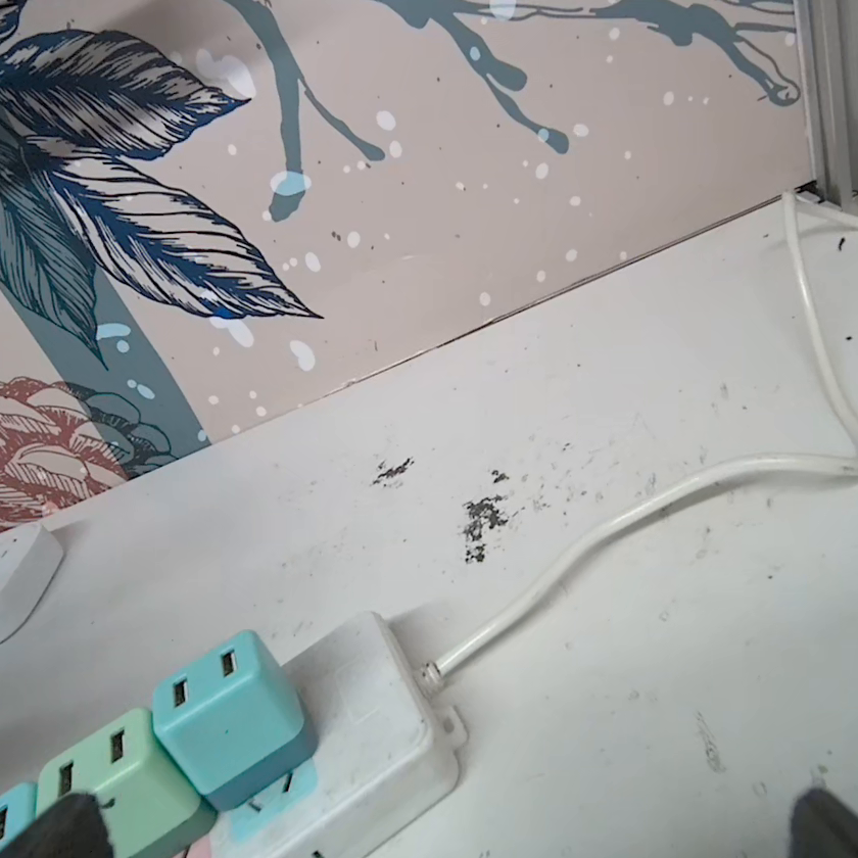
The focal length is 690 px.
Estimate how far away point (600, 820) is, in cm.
22.8
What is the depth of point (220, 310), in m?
0.579
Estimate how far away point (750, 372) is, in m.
0.376
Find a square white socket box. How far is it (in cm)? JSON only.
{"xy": [378, 775], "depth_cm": 24.0}
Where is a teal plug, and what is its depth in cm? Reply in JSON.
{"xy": [235, 732], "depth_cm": 23.6}
